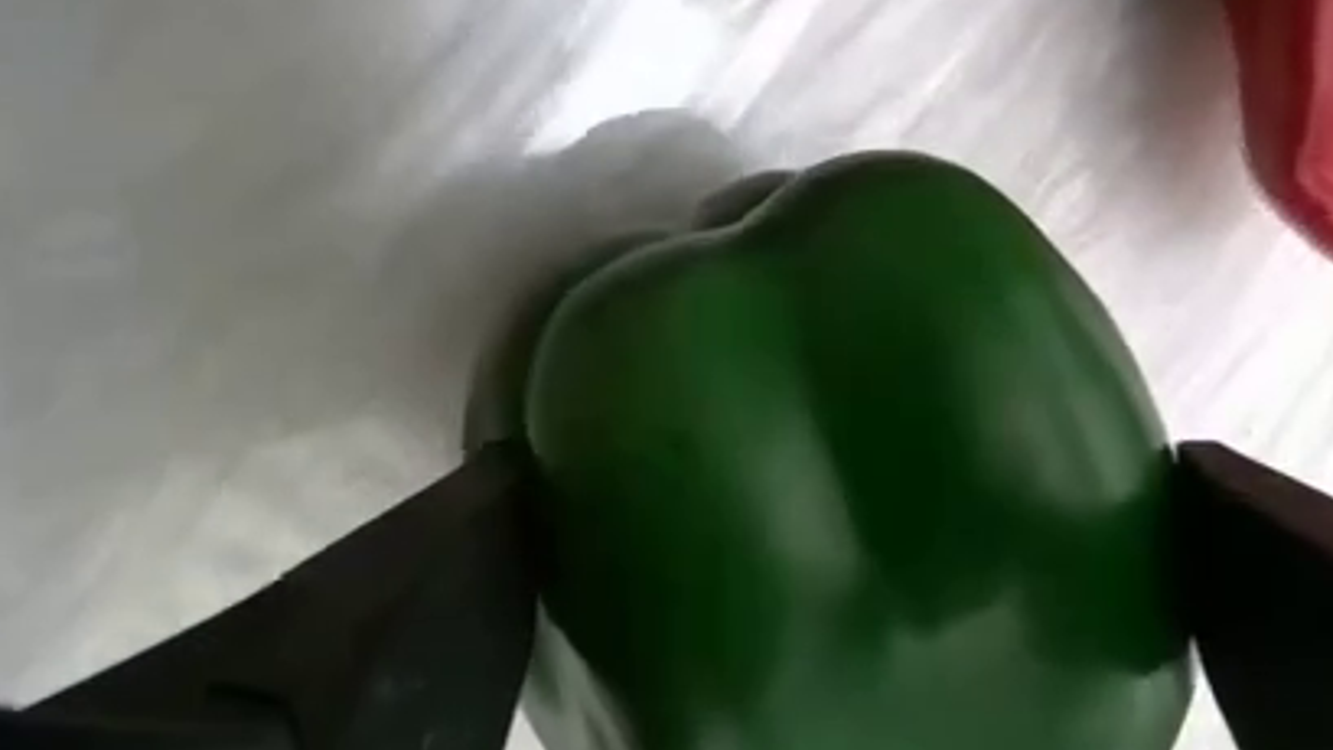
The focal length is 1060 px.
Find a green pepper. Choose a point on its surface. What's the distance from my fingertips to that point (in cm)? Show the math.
Where the fingertips would meet: pixel (854, 498), depth ≈ 10.9 cm
Green pepper: pixel (862, 676), depth ≈ 9.1 cm
Forward = object depth − fingertip depth = 9.1 − 10.9 = -1.8 cm
Right of the fingertips ≈ -0.1 cm
Down from the fingertips ≈ 1.3 cm
Total distance = √(forward² + right² + down²) = √((-1.8)² + (-0.1)² + 1.3²) = 2.2 cm
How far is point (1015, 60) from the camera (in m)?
0.162
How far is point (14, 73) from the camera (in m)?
0.117
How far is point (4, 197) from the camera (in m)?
0.120
